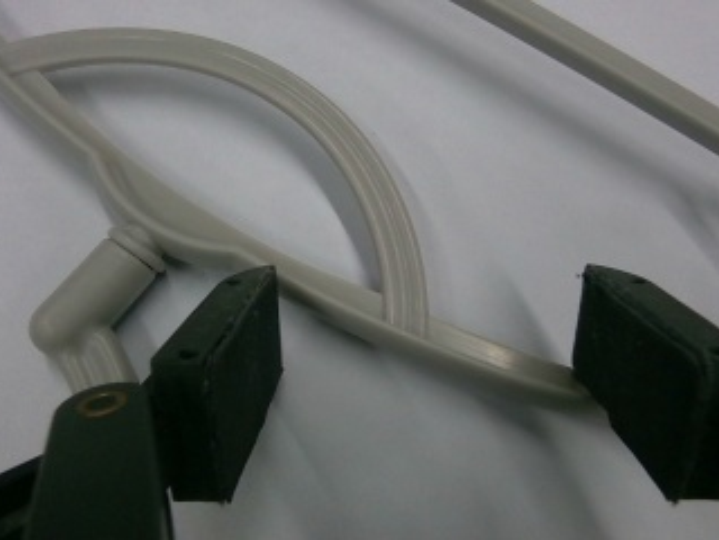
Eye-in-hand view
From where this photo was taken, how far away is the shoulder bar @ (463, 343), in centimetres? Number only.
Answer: 10.8
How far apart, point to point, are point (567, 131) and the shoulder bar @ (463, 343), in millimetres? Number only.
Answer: 73
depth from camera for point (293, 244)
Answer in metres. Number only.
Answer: 0.118
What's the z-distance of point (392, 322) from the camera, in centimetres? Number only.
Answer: 10.7
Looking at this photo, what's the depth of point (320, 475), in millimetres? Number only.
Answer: 99
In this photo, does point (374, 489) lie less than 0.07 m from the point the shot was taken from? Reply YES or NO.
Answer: NO
